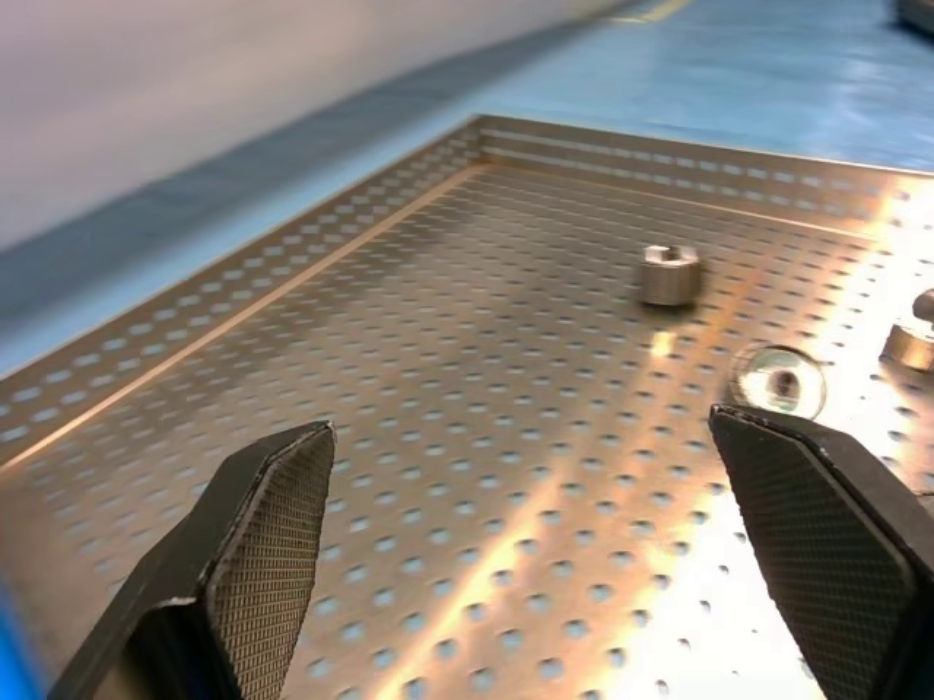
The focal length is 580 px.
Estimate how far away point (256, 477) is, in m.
0.077
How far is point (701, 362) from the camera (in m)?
0.279
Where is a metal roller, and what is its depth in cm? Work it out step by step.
Location: (669, 270)
Endpoints: (641, 275), (701, 275)
Size in the image = 701 - 641 = 60 px
True size ≈ 3.3 cm
Distance from the camera = focal length · true size / size in the image = 580 · 3.3 / 60 = 31.9 cm
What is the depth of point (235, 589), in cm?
6.5
